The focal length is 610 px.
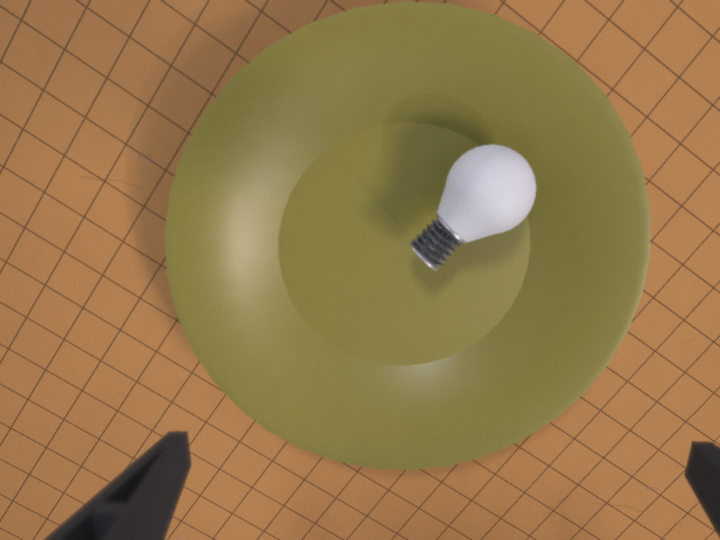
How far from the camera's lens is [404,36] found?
16.2 cm

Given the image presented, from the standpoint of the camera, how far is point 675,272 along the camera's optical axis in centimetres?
19.7

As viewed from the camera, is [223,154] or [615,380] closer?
[223,154]

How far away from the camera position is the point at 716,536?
228 mm

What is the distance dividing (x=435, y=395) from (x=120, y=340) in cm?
10.6

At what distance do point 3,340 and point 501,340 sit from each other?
165 millimetres

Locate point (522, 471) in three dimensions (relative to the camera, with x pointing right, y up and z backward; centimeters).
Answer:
(5.9, -7.3, -22.0)

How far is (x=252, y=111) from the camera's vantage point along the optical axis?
16.8cm

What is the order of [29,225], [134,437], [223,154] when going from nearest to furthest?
[223,154] < [29,225] < [134,437]

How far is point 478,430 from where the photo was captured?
198 mm

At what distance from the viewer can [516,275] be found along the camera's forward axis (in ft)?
0.63

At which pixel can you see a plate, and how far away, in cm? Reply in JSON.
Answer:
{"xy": [342, 214], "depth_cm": 18.7}

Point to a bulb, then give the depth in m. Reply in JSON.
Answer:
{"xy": [477, 201], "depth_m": 0.160}

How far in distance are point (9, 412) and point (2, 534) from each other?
53 mm

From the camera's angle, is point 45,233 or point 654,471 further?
point 654,471

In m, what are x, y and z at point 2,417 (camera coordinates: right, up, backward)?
(-0.125, -0.052, -0.213)

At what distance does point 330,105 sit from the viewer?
172 mm

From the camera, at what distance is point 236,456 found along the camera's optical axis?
0.715ft

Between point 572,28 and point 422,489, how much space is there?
0.528 feet
